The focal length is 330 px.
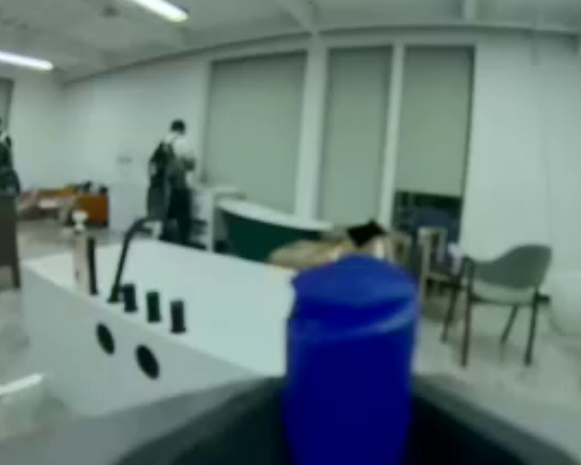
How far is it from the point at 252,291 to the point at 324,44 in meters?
3.35

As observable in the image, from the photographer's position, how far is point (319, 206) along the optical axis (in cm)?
382.0

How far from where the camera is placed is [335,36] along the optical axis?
3421 mm

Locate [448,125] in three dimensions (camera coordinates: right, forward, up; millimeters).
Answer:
(1631, 3064, 1118)

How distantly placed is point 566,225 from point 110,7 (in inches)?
199.37

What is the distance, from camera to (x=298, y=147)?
3857mm

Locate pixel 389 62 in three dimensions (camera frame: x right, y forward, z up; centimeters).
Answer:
(107.3, 327.6, 190.6)

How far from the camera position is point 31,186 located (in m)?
5.39

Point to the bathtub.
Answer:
(184, 313)

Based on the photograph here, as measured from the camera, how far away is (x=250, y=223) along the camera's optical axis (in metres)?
3.34

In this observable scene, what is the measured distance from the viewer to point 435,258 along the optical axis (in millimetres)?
2435

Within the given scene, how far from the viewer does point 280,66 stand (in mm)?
3852

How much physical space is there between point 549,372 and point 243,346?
6.064 feet

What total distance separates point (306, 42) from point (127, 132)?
3172 millimetres

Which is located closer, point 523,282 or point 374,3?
point 523,282

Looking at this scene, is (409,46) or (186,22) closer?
(409,46)

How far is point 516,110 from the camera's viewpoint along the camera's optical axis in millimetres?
2641
